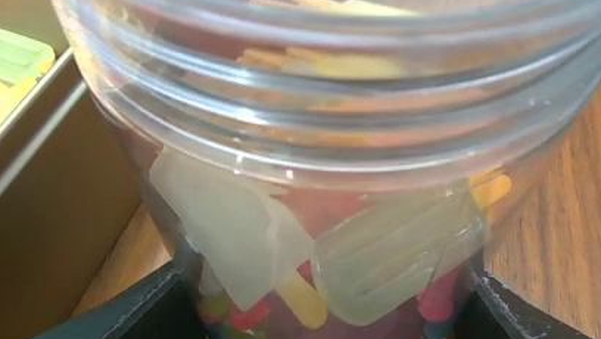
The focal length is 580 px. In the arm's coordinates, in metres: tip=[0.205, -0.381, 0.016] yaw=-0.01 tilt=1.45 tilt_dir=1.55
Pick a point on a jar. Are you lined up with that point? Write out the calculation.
Jar: pixel (343, 27)
Where the gripper would land if lowered straight down: (328, 283)
Error right in the image ≈ -0.003 m
Error up in the image ≈ -0.029 m, after correcting for the viewing angle (in raw pixels, the point is above the landing spot)
Image right, in the arm's axes = (cos(yaw), sin(yaw)) = (cos(-0.01), sin(-0.01)) = (1.000, -0.010)
Image up, in the arm's axes = (-sin(yaw), cos(yaw)) = (0.010, 1.000)
Move = error right · image right + error up · image up = -0.003 · (1.000, -0.010) + (-0.029) · (0.010, 1.000) = (-0.003, -0.029) m
Target = tip + move = (0.205, -0.381) + (-0.003, -0.029) = (0.202, -0.410) m
Length of the move = √((-0.003)² + (-0.029)²) = 0.029 m
Lined up (within 0.02 m)? 0.029 ≥ 0.02, so no
